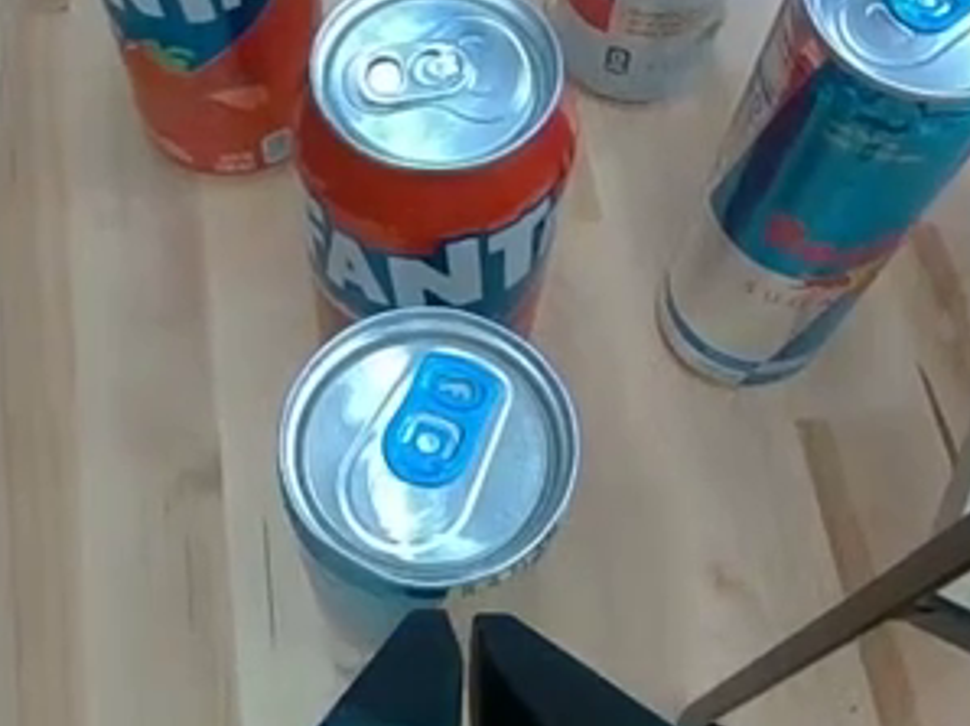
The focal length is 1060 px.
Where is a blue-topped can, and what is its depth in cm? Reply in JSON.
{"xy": [913, 34], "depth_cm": 21.3}
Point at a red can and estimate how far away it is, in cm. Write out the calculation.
Pixel: (434, 118)
Edges: (300, 154), (574, 149)
Size in the image = √((574 − 300)² + (154 − 149)²) = 274 px
Real size ≈ 5.9 cm
Distance from the camera = focal length × real size / size in the image = 1060 × 5.9 / 274 = 22.8 cm
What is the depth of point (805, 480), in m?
0.320
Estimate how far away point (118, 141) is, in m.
0.368
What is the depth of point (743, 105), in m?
0.253
